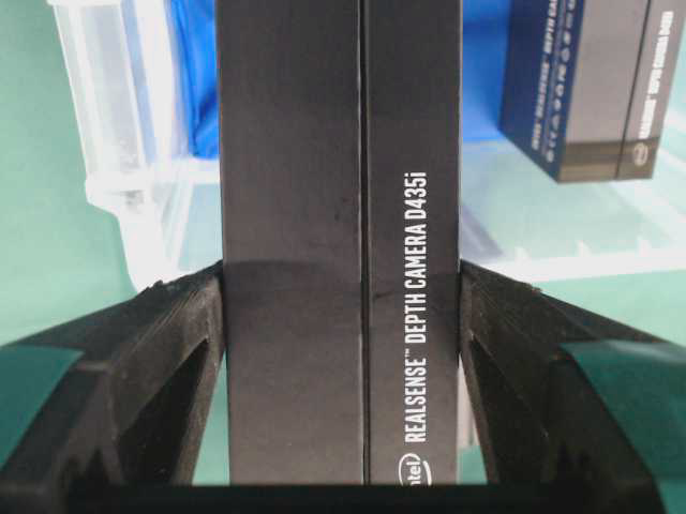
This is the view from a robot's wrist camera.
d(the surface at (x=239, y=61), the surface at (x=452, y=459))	10.2 cm
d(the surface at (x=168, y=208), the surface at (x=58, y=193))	15.5 cm
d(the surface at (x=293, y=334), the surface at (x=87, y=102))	14.7 cm
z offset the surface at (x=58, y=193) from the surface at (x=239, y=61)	28.1 cm
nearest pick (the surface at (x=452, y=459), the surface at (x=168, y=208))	the surface at (x=452, y=459)
